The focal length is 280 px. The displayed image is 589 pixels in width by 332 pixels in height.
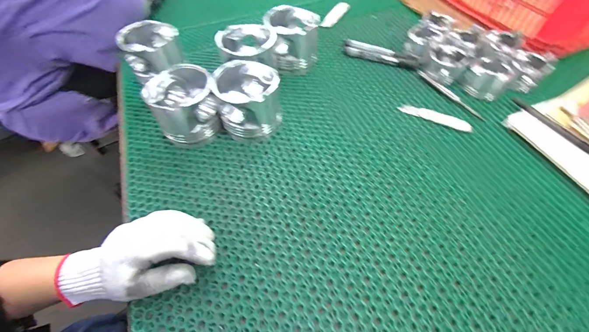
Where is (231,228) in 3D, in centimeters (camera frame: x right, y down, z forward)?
(-8.1, 8.1, 35.7)

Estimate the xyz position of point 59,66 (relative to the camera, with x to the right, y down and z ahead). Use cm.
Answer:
(-50.1, -21.1, 58.8)

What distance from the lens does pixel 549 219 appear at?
13.83 inches

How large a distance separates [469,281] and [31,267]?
0.48m

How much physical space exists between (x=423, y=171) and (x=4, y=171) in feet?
4.88

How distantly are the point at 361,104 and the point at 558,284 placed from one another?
350mm

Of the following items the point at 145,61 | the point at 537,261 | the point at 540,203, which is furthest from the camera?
the point at 145,61

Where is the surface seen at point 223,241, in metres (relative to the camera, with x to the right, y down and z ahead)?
(-0.089, 0.095, 0.349)

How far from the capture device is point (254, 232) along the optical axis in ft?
1.16

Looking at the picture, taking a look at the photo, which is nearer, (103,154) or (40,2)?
(40,2)

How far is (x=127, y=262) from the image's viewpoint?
27.7 centimetres

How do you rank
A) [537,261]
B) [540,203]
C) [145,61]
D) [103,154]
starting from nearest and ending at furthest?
[537,261]
[540,203]
[145,61]
[103,154]

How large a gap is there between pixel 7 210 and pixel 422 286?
1548mm

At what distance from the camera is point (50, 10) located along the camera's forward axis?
49.5 centimetres

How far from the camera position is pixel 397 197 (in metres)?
0.38

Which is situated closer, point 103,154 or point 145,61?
point 145,61

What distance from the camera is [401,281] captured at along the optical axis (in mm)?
317

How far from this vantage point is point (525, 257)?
32.9 centimetres

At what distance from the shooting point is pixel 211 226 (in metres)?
0.36

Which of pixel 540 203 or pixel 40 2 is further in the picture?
pixel 40 2

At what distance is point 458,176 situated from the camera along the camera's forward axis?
0.40 meters

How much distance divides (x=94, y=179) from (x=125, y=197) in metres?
1.12

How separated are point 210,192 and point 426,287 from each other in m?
0.30
